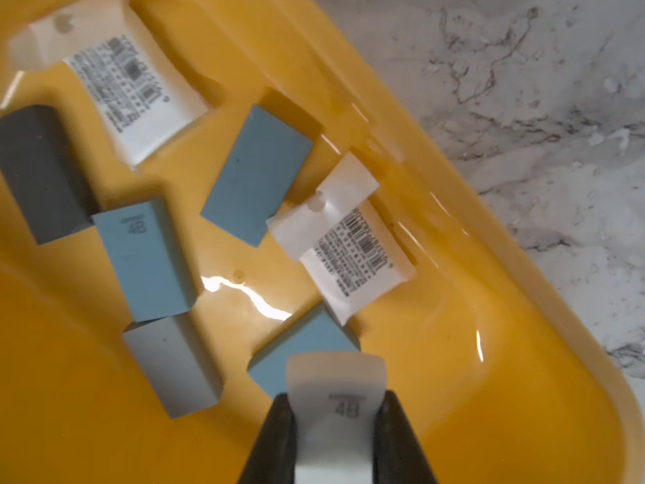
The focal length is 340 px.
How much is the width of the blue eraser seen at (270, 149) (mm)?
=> 24 mm
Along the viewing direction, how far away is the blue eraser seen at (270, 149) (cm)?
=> 12.6 cm
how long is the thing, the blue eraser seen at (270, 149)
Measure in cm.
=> 4.4 cm
